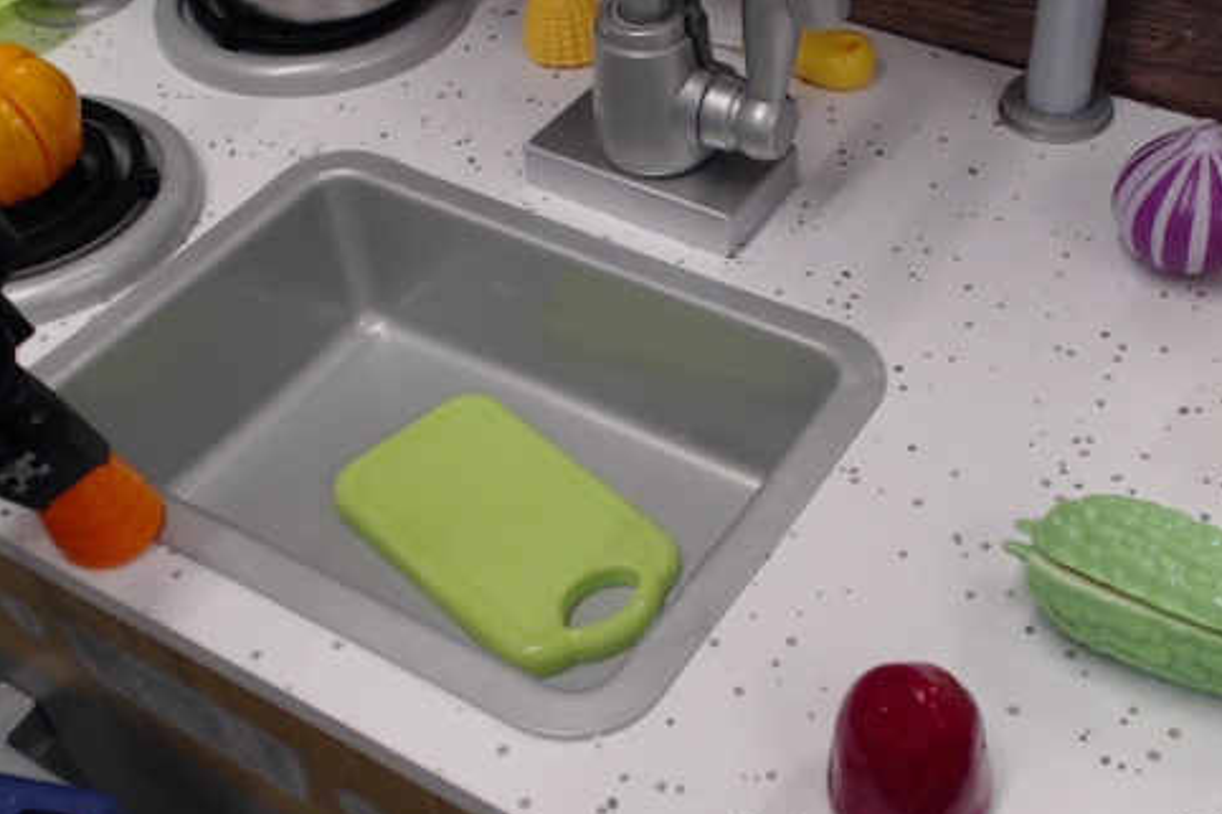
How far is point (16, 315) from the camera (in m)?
0.446
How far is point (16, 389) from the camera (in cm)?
38.1
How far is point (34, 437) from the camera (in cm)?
38.8
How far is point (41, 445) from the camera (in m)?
0.392
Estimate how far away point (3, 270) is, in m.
0.379
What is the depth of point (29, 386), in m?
0.383
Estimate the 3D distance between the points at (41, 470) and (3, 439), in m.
0.013
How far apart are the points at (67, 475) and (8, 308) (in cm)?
5.9
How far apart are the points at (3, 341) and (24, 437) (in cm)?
8.1
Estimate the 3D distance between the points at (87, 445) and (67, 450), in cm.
1.1
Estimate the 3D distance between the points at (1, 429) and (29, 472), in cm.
1.2
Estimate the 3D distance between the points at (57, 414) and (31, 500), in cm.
3.3
